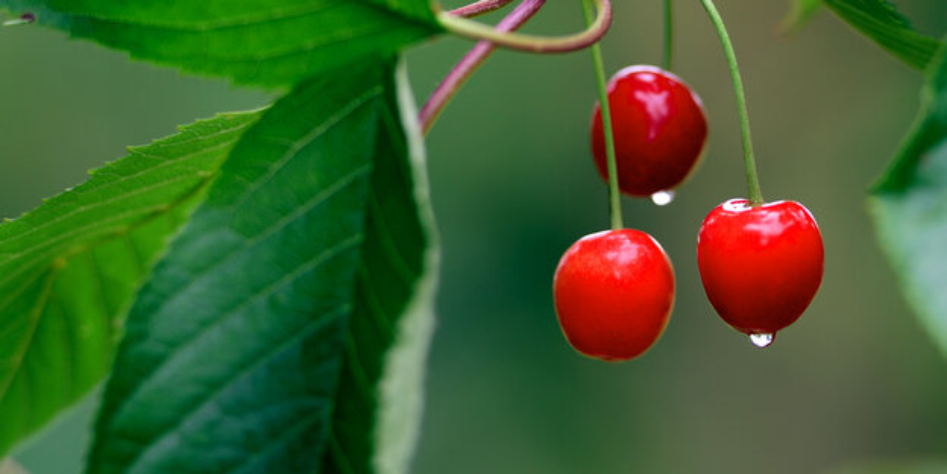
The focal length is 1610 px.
Compute the depth difference, the red cherry at (759, 265) minus the surface at (419, 23). (Unit: centimeters) Roughly is fine.

The red cherry at (759, 265) sits deeper in the scene than the surface at (419, 23), by 4 cm.

Compute the depth difference, the surface at (58, 385) minus the surface at (290, 395). (Unit: centimeters) Roughly is fine.

The surface at (58, 385) sits deeper in the scene than the surface at (290, 395), by 6 cm.

From where this photo was taken, how far away is the surface at (204, 135) (centimeters)? Roughly is fine.

In this image, the depth of the surface at (204, 135) is roughly 26 cm.

How much distance lies between the red cherry at (759, 265) and the surface at (290, 395), point to point (centimeters)? Roughly is fine.

Measured in 3D, the distance from the red cherry at (759, 265) to the surface at (290, 395) is 8 cm.

